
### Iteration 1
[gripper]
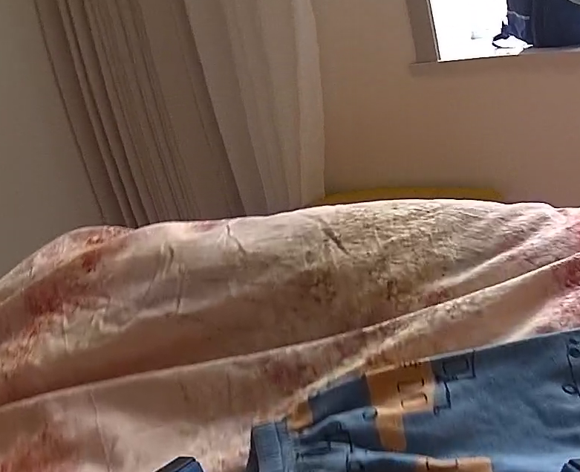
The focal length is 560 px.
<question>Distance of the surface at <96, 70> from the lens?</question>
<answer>Maybe 184.5 cm.</answer>
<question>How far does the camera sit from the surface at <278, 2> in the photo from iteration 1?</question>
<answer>Approximately 151.3 cm.</answer>

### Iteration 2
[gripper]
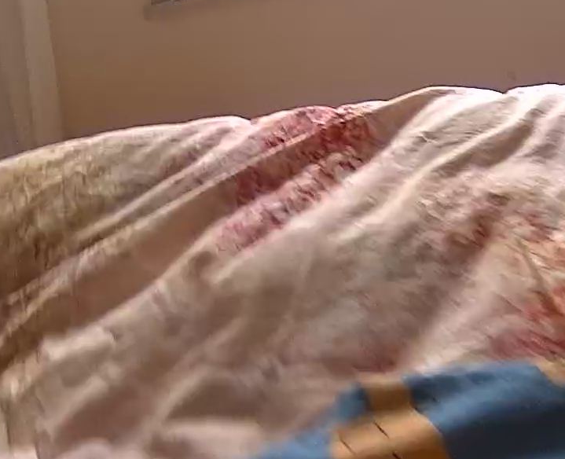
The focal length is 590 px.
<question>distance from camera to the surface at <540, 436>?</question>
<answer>I'd say 19.5 cm.</answer>
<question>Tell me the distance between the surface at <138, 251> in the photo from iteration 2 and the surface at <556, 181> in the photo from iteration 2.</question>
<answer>roughly 25.0 cm</answer>

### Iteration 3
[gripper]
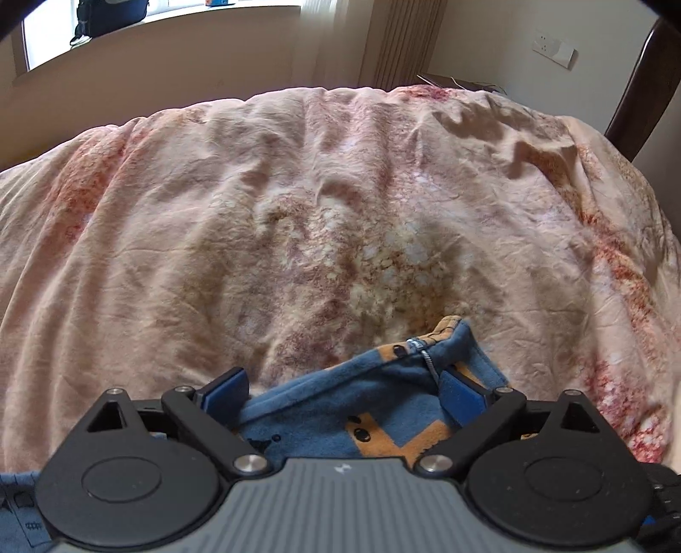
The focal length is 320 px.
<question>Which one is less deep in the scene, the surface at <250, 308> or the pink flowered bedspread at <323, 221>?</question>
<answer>The surface at <250, 308>, it seems.</answer>
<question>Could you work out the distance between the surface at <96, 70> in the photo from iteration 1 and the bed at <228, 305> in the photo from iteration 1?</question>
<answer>168.0 cm</answer>
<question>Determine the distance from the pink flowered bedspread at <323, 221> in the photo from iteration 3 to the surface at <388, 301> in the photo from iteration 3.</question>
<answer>I get 6.5 cm.</answer>
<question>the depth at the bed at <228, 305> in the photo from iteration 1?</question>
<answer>Around 44.2 cm.</answer>
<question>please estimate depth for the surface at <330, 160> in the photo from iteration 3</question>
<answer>The surface at <330, 160> in the photo from iteration 3 sits about 22.2 cm away.</answer>
